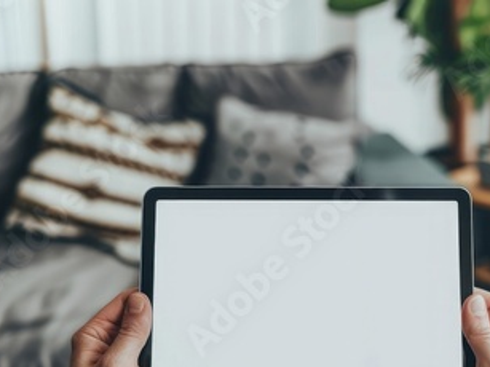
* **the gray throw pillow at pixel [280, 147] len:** 1.2 feet
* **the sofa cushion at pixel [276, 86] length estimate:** 1.6 feet
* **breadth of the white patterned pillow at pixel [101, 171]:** 1.7 feet
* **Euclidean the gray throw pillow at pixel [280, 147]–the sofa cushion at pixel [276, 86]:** 0.9 feet
